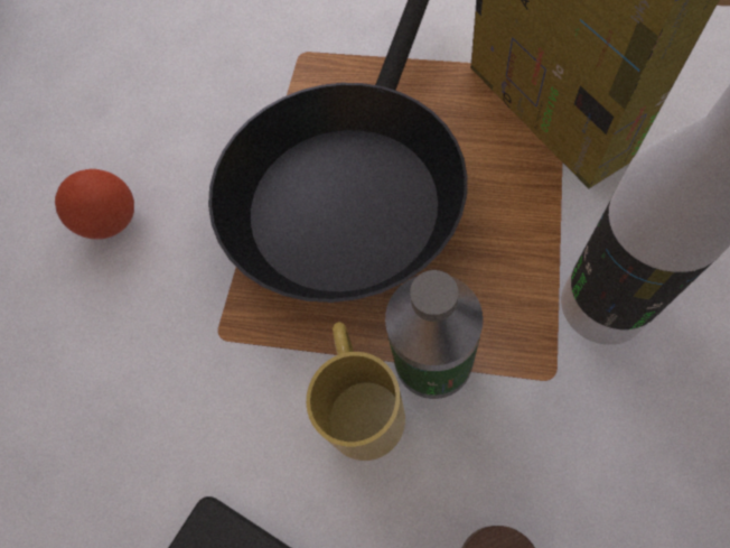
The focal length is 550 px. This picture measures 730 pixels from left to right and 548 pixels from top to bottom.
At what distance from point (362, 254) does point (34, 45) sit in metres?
0.51

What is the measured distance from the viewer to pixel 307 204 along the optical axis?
21.89 inches

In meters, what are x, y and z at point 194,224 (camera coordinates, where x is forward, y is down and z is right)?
(0.566, -0.049, -0.170)

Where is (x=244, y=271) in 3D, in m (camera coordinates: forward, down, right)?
(0.485, -0.002, -0.103)

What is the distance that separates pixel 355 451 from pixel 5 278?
15.71 inches

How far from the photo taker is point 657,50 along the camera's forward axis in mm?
380

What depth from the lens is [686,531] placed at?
1.320 ft

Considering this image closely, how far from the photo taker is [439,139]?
536 mm

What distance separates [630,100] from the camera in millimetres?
421

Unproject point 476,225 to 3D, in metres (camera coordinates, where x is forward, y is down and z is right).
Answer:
(0.530, -0.046, 0.108)

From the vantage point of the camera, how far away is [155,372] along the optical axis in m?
0.50

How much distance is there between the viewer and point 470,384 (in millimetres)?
467

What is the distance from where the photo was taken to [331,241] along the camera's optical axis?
21.07 inches

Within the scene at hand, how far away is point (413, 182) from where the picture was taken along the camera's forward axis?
0.55 m
